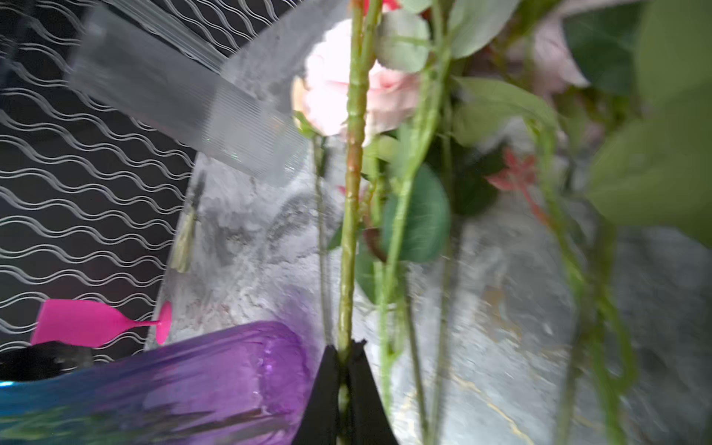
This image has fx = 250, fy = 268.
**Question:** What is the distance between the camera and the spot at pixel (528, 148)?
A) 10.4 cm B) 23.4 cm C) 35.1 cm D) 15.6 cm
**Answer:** D)

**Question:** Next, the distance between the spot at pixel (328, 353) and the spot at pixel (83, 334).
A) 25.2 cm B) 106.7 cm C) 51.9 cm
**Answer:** C)

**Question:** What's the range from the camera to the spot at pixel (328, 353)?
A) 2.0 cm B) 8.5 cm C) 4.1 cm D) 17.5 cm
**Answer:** B)

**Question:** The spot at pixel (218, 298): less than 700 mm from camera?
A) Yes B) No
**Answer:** A)

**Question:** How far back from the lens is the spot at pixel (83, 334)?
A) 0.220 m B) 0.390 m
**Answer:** B)

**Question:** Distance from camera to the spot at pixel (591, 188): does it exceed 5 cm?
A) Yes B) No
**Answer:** A)

